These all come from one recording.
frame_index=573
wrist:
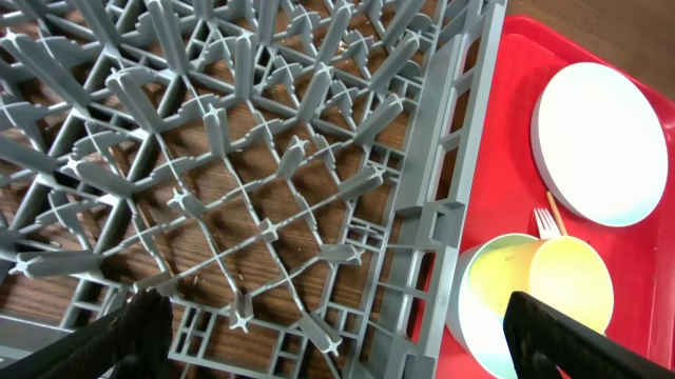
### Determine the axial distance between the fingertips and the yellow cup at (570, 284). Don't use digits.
Twelve centimetres.

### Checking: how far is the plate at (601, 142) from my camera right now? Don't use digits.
Thirty-nine centimetres.

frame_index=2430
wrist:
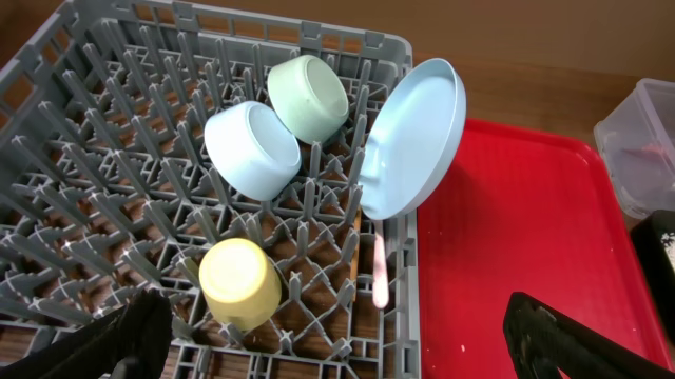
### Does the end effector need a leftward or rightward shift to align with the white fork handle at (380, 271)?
Right.

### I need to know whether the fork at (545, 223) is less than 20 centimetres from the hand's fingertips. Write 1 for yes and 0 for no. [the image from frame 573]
0

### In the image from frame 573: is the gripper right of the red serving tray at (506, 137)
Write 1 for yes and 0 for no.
0

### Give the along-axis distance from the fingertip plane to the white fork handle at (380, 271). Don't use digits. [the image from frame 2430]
Twenty-four centimetres.

